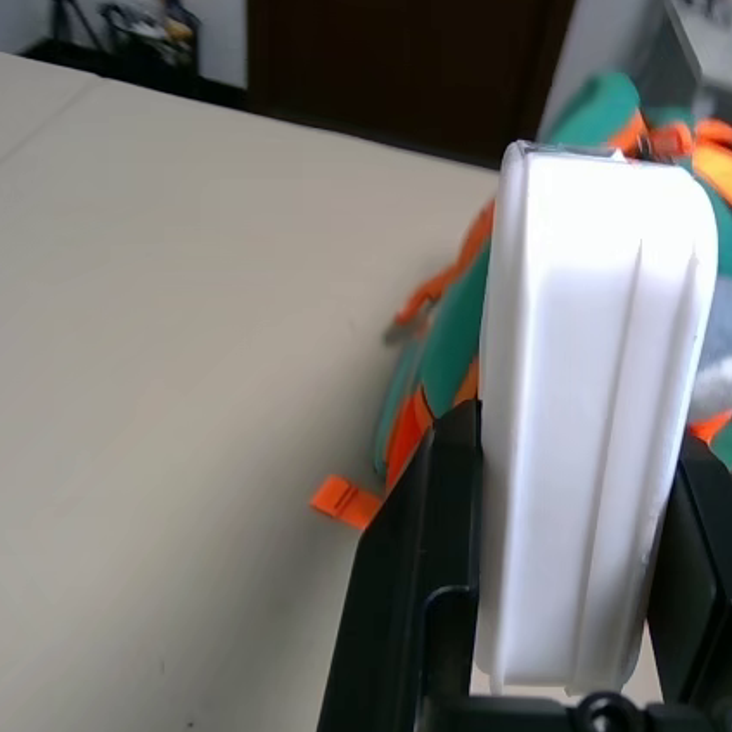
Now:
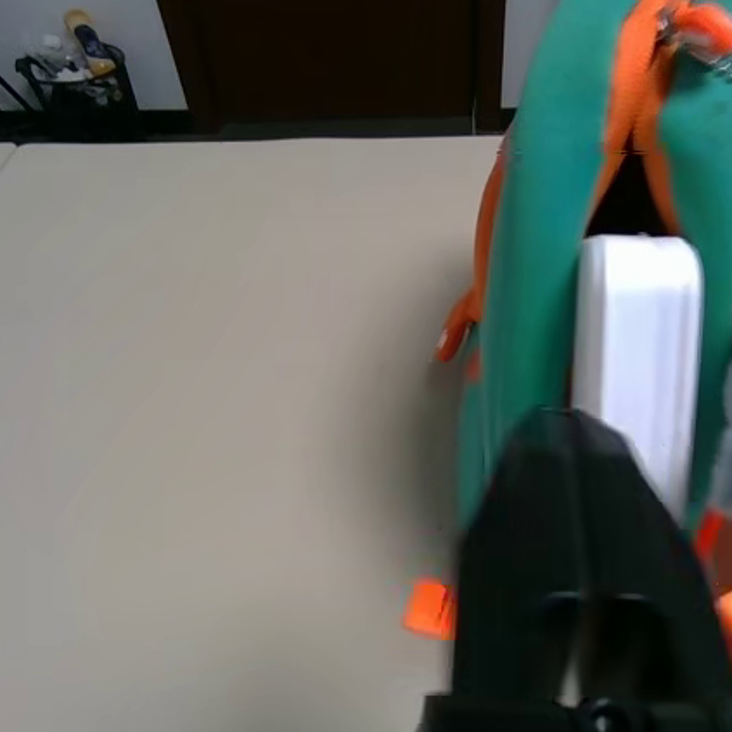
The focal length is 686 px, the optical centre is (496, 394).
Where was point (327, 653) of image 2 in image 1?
[248, 506]
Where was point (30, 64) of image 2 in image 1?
[112, 11]
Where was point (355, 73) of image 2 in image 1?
[407, 95]
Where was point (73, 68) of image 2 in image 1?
[150, 23]
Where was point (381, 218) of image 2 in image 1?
[384, 211]
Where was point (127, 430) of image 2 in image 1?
[135, 314]
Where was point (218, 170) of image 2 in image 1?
[262, 140]
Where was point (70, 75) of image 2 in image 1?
[146, 29]
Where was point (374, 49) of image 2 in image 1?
[429, 79]
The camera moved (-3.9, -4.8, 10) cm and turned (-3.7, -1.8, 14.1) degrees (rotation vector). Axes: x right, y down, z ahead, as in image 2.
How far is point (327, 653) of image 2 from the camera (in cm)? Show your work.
Match in image 1: (248, 506)
Lens distortion: small
With the camera's turn undone = (248, 506) rotated by (3.7, 1.8, -14.1) degrees = (303, 514)
Shift in y = 514 - 653 = -139 px
Pixels from centre = 514 - 394 = 120 px
Depth = (focal length * move down - pixels from centre * move ahead) / shift = (686 * (-4.8) - 120 * 10) / (-139) = (-3292.8 - 1200) / (-139) = -4492.8 / (-139) = 32.3 cm
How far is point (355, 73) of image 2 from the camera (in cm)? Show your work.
Match in image 1: (407, 95)
Lens distortion: small
With the camera's turn undone = (407, 95) rotated by (3.7, 1.8, -14.1) degrees = (349, 72)
Shift in x = 349 - 355 = -6 px, too small to triangulate
Depth by eye ~ 206.0 cm
